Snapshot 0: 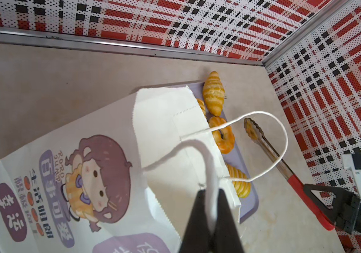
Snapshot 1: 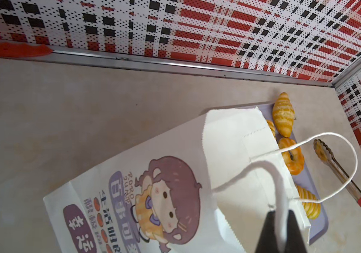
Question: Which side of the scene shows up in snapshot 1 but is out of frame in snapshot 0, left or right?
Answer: left

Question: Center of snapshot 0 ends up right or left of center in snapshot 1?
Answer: right

